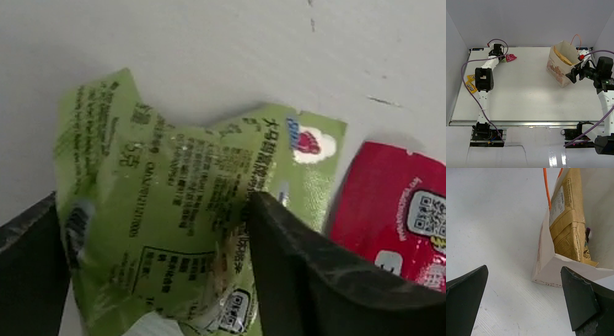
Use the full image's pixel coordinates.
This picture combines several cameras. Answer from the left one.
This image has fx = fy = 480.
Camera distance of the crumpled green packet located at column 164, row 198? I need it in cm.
11.5 centimeters from the camera.
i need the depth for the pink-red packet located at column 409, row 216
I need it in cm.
The camera is 15.8 centimeters from the pink-red packet located at column 409, row 216.
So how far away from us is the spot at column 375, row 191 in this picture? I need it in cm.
Close to 16.2 centimeters.
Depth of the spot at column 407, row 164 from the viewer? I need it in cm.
I'd say 16.3 centimeters.
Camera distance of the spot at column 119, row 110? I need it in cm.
Looks like 11.4 centimeters.
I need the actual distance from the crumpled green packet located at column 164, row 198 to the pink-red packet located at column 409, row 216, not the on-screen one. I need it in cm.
They're about 8.5 centimeters apart.
